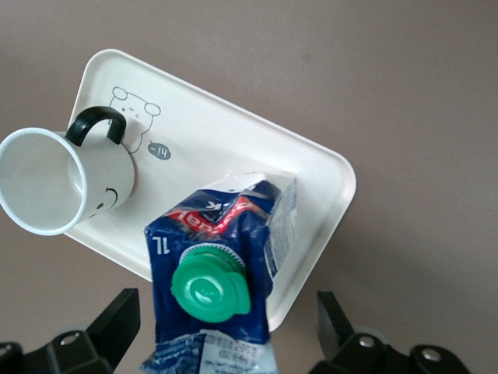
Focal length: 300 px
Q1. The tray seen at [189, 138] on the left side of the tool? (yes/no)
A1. Yes

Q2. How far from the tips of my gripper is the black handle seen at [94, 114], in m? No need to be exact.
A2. 0.20 meters

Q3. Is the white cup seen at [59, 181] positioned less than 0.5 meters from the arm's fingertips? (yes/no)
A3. Yes

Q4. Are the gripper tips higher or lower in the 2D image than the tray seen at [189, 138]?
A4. Lower

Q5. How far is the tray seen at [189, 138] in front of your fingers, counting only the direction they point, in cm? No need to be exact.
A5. 17 centimeters

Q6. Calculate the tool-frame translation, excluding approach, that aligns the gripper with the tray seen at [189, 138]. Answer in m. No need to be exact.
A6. 0.05 meters left, 0.09 meters up

